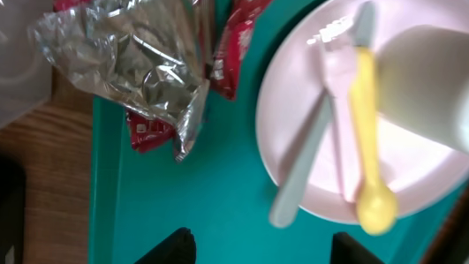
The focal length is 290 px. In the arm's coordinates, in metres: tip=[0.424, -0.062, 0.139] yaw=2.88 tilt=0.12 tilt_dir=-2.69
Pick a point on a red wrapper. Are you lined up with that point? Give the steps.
Red wrapper: pixel (151, 132)
Spot straight below the gripper: (246, 118)
Offset right in the image: about -0.063 m
Offset up in the image: about 0.004 m
Image right, in the arm's axes = (cos(yaw), sin(yaw)) = (cos(2.88), sin(2.88)) = (-0.966, 0.259)
Image up, in the arm's axes = (-sin(yaw), cos(yaw)) = (-0.259, -0.966)
Move = offset right * image right + offset up * image up = -0.063 * (-0.966, 0.259) + 0.004 * (-0.259, -0.966) = (0.060, -0.020) m
Target = tip + move = (0.424, -0.062) + (0.060, -0.020) = (0.484, -0.082) m
Length of the move = sqrt(0.060^2 + (-0.020)^2) = 0.063 m
Lined up (within 0.02 m)? 0.063 >= 0.02, so no
